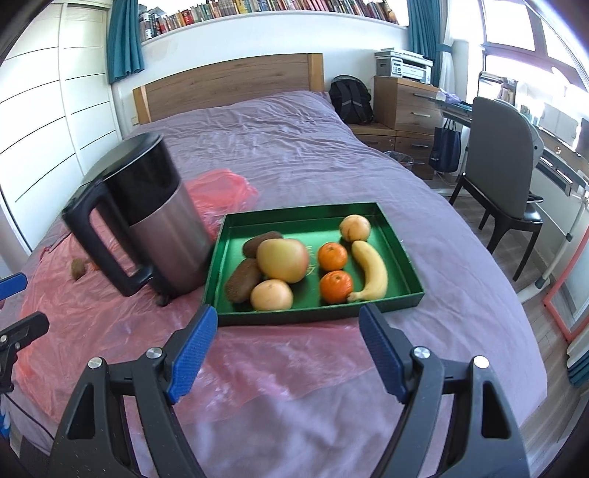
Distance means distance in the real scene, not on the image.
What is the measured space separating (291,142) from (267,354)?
2.539ft

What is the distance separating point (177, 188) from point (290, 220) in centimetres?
22.2

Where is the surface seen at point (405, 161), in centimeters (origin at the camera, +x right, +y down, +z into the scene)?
(88.6, -63.2, 144.9)

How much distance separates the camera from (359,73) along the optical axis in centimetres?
137.9

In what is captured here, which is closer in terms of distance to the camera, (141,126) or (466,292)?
(466,292)

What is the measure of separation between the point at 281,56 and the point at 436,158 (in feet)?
4.44

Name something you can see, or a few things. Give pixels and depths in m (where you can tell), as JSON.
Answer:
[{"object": "big yellow apple", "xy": [282, 260], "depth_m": 0.297}, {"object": "backpack", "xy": [350, 97], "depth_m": 1.376}, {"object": "banana", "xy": [372, 270], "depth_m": 0.292}, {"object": "green tray", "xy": [393, 264], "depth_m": 0.330}, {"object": "chair", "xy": [504, 184]}, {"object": "drawer chest", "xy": [405, 103], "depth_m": 1.229}]

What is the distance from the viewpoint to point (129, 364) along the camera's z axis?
0.205 feet

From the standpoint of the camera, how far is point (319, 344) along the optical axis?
238 millimetres

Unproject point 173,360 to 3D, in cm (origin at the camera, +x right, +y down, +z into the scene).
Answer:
(-4.1, 4.1, 6.7)

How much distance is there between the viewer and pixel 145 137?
8.96 inches

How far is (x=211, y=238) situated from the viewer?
1.243 feet

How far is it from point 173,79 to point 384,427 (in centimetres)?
209.6

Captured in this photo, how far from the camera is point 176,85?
1.29m

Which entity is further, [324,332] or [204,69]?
[204,69]

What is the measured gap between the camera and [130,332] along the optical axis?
26.4cm

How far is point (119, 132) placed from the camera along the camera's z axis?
56.29 inches

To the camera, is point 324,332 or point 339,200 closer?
point 324,332
